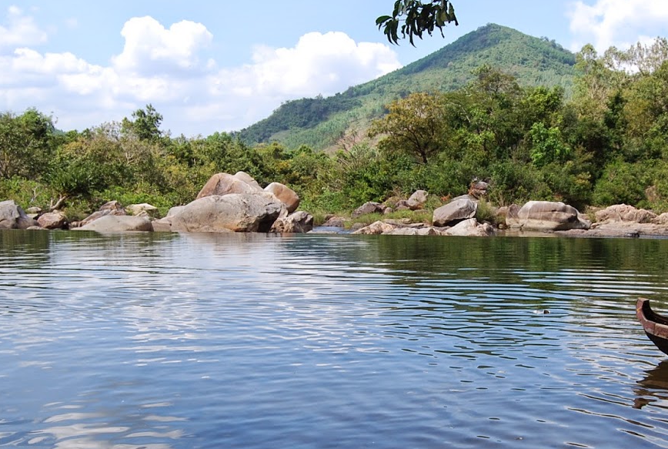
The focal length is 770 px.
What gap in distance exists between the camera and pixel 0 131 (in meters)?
55.2

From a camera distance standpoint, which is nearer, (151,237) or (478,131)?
(151,237)

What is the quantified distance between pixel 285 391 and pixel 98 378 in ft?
6.79

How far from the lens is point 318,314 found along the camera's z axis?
12802 millimetres

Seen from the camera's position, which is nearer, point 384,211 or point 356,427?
point 356,427

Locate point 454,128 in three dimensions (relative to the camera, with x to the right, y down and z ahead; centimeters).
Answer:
(919, -728, 5788)

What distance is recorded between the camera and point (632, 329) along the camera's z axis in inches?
442

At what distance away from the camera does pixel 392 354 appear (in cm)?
947

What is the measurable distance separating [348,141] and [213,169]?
19.1 metres

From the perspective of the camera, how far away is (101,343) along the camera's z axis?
33.5 feet

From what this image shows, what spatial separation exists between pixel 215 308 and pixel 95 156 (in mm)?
46142

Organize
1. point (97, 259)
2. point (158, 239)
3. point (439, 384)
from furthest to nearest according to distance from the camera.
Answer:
1. point (158, 239)
2. point (97, 259)
3. point (439, 384)

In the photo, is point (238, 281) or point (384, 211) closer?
point (238, 281)

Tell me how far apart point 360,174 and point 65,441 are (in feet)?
169

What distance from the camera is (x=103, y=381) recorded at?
814 centimetres

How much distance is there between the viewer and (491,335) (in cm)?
1078

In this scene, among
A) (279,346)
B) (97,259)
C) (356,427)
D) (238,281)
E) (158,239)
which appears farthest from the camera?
(158,239)

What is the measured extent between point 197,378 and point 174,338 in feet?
8.06

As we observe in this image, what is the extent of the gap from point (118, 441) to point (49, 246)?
2502 centimetres

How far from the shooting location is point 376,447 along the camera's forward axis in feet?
19.3

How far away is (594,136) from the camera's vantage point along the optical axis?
54.2 m

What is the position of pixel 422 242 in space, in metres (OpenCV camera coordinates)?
(4.03, 0.85, 34.64)

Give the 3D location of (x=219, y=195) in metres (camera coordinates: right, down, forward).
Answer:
(-6.68, -1.69, 46.95)
